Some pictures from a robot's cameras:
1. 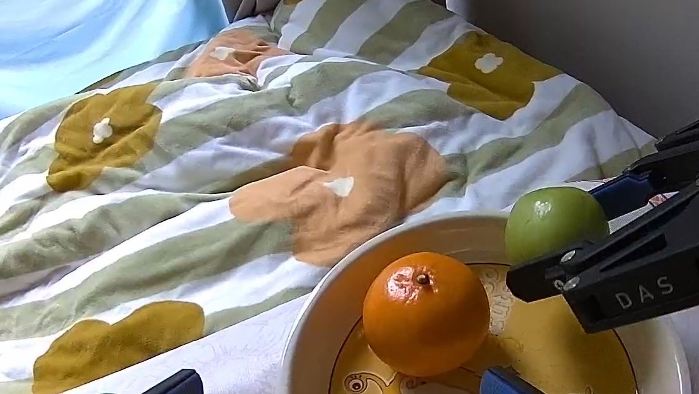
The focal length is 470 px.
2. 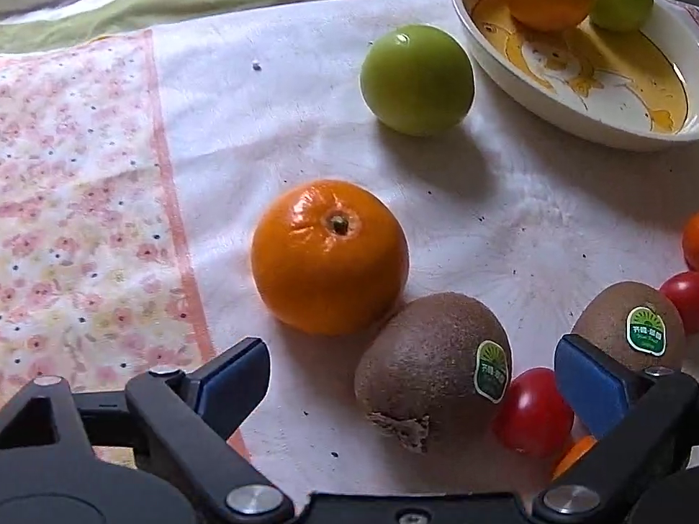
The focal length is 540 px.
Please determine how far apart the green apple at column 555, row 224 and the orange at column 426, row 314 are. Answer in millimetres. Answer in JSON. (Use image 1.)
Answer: {"result_mm": 74}
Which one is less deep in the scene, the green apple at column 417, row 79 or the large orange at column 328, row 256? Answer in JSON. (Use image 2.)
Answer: {"result": "large orange"}
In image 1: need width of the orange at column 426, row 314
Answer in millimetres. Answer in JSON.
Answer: {"result_mm": 63}
